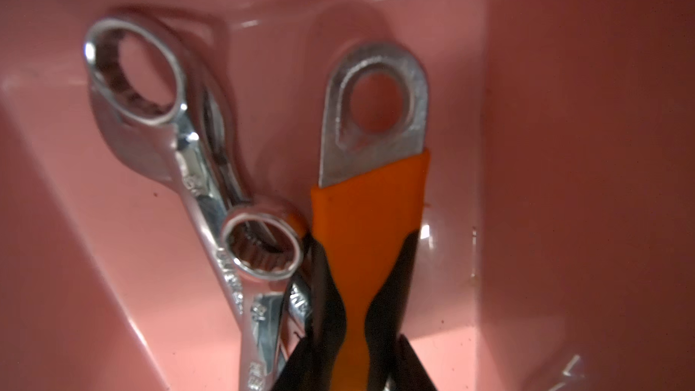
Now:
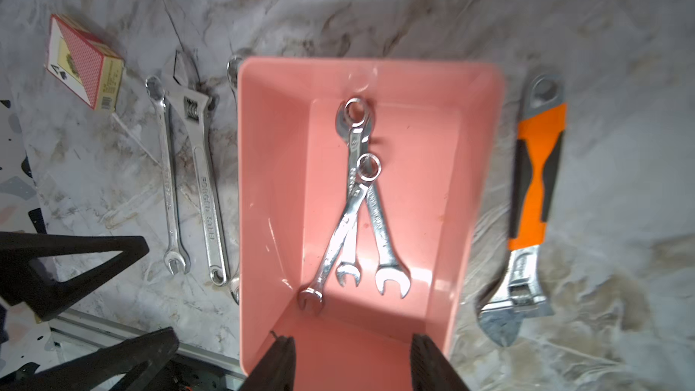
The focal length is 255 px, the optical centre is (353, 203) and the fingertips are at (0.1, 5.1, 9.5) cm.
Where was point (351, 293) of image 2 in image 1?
out of view
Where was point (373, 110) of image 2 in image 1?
[210, 57]
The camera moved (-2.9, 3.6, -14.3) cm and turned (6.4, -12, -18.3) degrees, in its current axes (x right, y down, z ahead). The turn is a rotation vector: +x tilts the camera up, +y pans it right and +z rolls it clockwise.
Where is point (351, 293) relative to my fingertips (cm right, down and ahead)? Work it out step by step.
Same point in image 1: out of view, so can't triangulate
Estimated depth ≈ 25.9 cm
Right of the camera ≈ -0.2 cm
Down from the camera ≈ 8.5 cm
Offset = (right, down, depth) - fingertips = (-0.2, 8.5, 25.9) - (0.1, 5.1, 9.5) = (-0.3, 3.4, 16.4) cm
Between the fingers? no
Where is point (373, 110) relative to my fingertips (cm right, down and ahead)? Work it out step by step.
Same point in image 1: (210, 57)
Lens distortion: small
Corrected for the turn = (210, 57) rotated by (-6.4, 12, 18.3) degrees = (320, 76)
Shift in x = 320 - 373 = -53 px
Pixels from centre = 320 - 353 = -33 px
Depth = (focal length * move right - pixels from centre * move ahead) / shift = (255 * (-2.9) - (-33) * (-14.3)) / (-53) = (-739.5 - 471.9) / (-53) = -1211.4 / (-53) = 22.9 cm
Right of the camera ≈ 1.8 cm
Down from the camera ≈ -7.8 cm
Offset = (right, down, depth) - fingertips = (1.8, -7.8, 22.9) - (0.1, 5.1, 9.5) = (1.7, -12.9, 13.4) cm
Between the fingers? no
